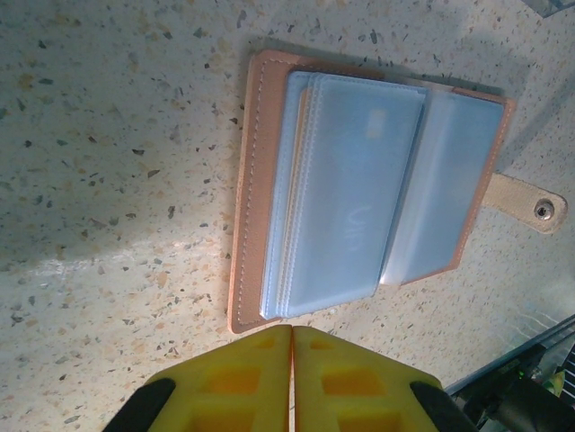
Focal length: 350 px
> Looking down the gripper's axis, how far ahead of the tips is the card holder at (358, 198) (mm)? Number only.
62
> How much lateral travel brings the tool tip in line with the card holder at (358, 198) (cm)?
2.6 right
